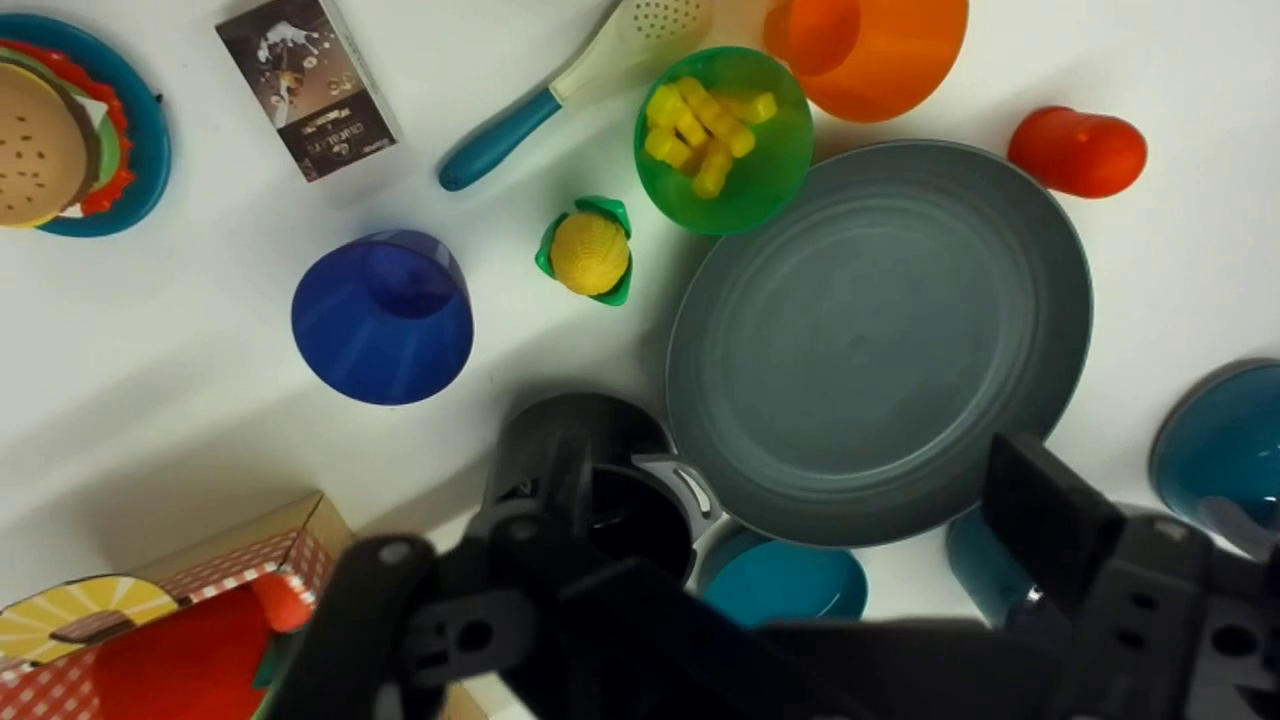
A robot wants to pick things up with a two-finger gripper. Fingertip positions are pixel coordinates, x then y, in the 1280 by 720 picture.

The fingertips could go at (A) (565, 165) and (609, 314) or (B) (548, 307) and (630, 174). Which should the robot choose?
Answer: A

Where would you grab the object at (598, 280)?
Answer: [[554, 200], [624, 286]]

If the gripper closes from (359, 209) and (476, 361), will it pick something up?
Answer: Yes

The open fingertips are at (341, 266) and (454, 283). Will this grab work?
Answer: No

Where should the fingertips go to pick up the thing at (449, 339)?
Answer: [[301, 259], [480, 349]]

